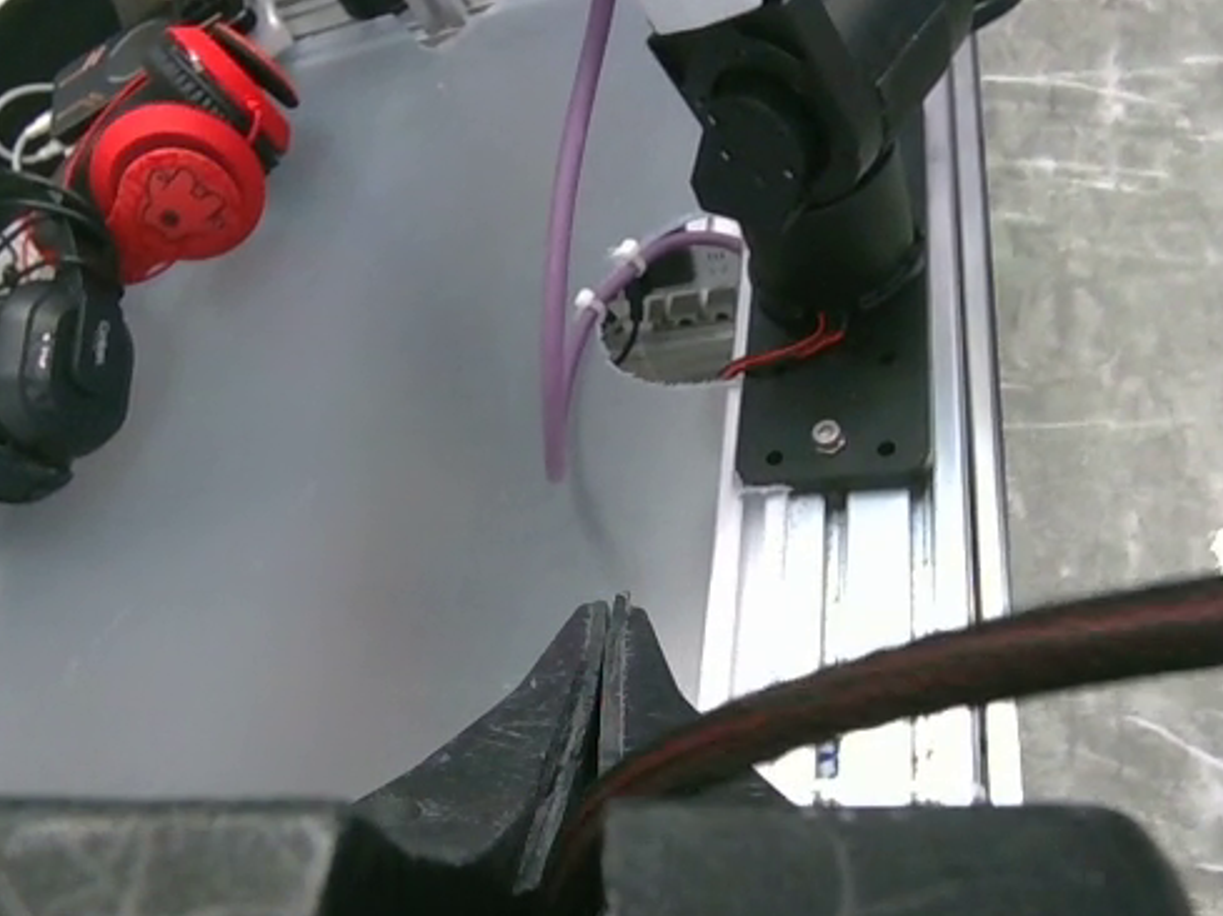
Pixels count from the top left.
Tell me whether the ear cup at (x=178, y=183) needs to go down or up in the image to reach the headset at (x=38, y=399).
Down

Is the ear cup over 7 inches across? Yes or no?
No

